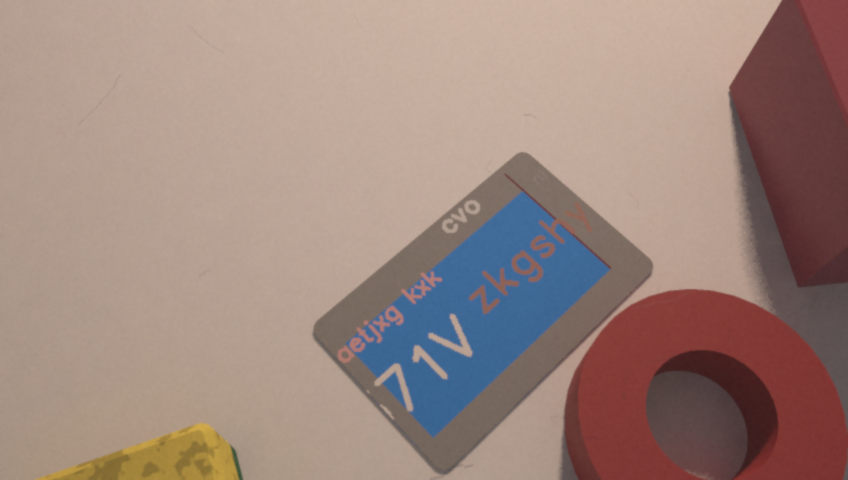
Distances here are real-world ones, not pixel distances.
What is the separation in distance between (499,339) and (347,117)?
0.283ft

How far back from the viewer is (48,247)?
0.23 m

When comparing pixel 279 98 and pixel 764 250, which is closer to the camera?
pixel 764 250

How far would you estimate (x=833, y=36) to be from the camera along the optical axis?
205 millimetres

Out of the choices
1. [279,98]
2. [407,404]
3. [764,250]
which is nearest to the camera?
[407,404]

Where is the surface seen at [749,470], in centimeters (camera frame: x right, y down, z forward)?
(8.0, 5.7, 19.2)

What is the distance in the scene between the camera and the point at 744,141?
24.5 centimetres

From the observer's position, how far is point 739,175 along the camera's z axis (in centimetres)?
24.0

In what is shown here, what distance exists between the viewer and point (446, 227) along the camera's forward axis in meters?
0.23

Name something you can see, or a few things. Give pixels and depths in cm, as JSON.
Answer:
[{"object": "card", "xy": [481, 307], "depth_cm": 21.9}]

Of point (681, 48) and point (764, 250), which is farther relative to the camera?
point (681, 48)

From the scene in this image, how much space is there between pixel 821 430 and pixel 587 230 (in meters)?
0.08

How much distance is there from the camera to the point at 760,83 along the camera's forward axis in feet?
0.76

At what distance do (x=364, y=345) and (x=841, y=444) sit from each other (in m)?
0.12

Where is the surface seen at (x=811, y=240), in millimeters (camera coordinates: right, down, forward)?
(106, 0, 214)

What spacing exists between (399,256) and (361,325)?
0.02 m

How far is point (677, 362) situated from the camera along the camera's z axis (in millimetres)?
205

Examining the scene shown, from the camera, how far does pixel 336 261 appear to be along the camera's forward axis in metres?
0.23
